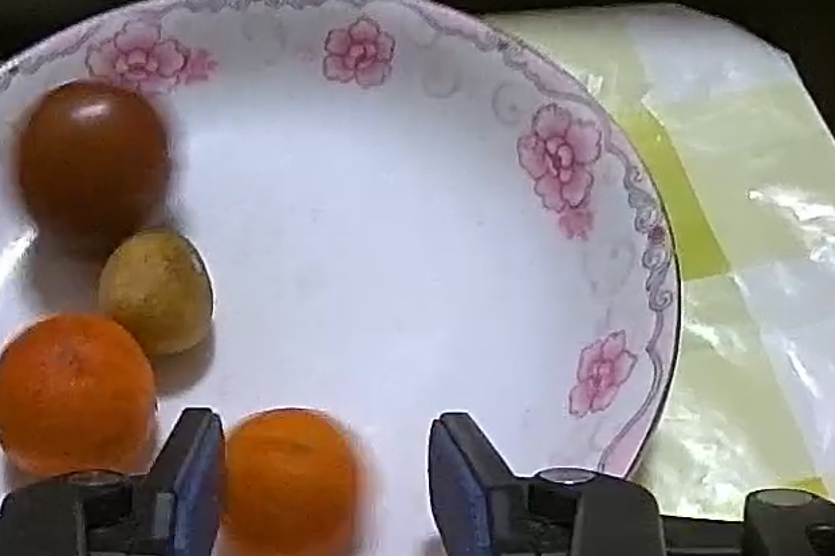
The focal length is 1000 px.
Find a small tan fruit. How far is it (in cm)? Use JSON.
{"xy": [157, 290], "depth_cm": 20.3}
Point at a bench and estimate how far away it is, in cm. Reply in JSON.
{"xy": [798, 323], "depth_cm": 21.2}
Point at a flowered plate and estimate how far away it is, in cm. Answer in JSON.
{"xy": [610, 176], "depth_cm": 21.0}
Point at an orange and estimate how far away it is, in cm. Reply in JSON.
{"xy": [291, 484], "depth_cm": 16.9}
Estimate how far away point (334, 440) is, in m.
0.176
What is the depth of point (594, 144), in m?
0.216
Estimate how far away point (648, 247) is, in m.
0.194
